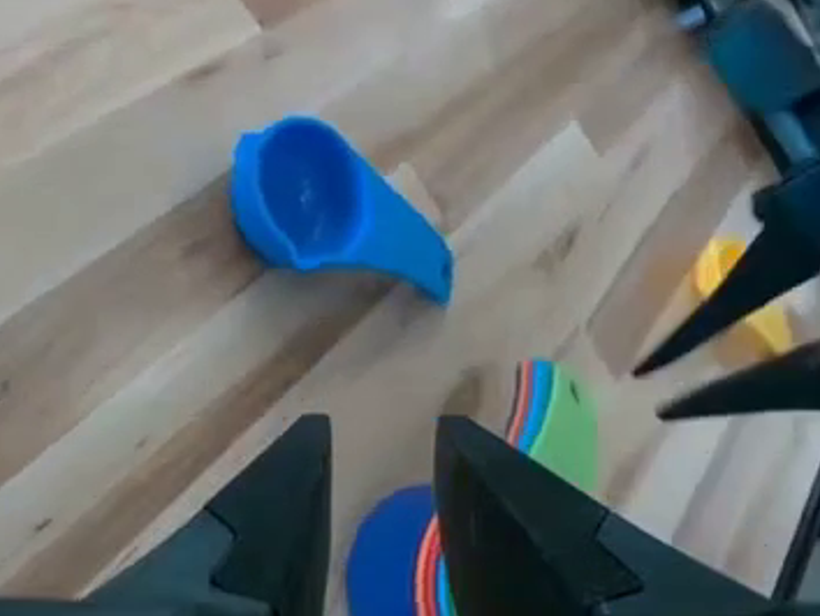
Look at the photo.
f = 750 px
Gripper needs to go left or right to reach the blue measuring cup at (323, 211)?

left

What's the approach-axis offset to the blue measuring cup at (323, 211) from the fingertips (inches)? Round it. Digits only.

9

